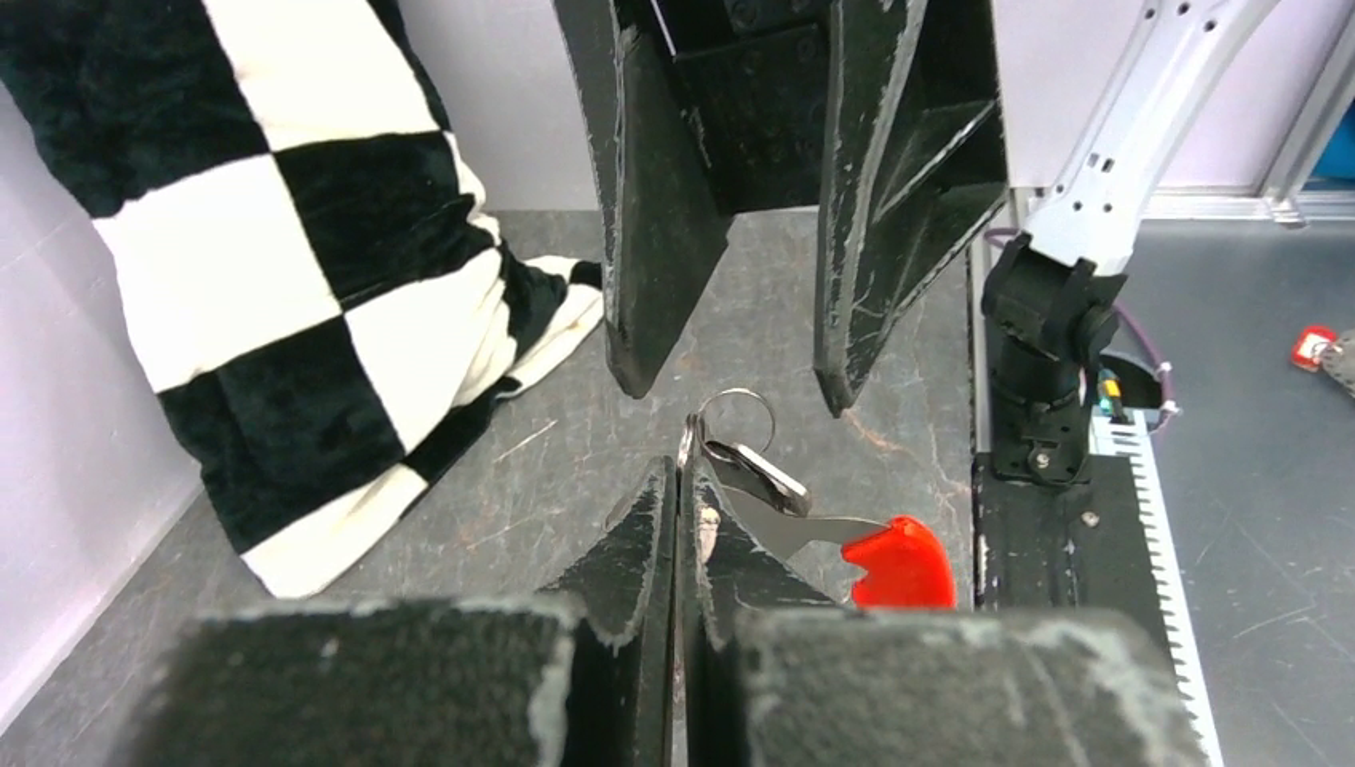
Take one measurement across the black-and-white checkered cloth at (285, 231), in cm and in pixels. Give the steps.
Actual size ≈ 29.7 cm
Endpoints: (125, 314), (456, 144)
Size in the image = √((456 - 125)² + (314 - 144)²) = 372 px
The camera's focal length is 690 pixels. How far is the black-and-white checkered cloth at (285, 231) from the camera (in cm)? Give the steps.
Distance from the camera = focal length × actual size / size in the image = 690 × 29.7 / 372 = 55.1 cm
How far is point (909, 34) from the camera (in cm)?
12.9
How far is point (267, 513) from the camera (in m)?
0.56
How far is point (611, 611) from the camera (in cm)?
7.3
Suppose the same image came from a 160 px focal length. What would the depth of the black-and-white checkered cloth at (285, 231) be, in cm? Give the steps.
Distance from the camera = focal length × actual size / size in the image = 160 × 29.7 / 372 = 12.8 cm
